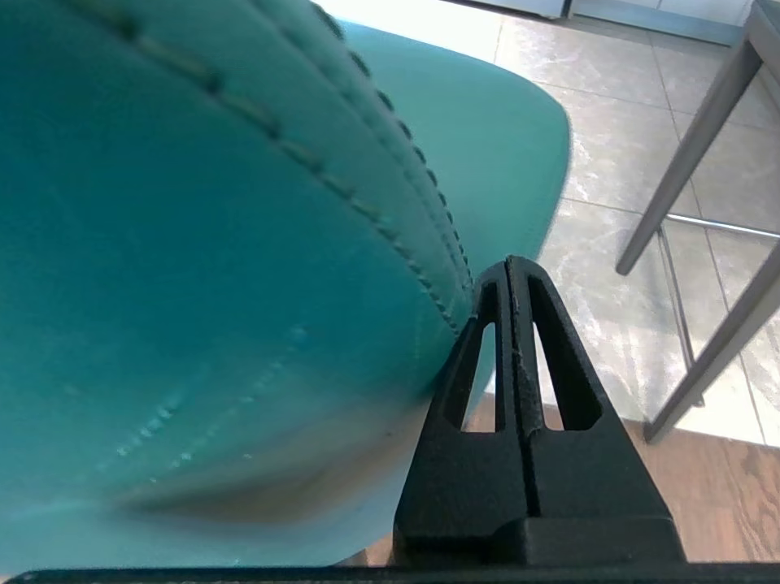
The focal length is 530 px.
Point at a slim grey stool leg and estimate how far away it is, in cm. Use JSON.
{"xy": [742, 65], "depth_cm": 86.1}
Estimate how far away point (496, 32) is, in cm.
195.7
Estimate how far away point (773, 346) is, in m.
1.144
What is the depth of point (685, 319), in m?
1.153
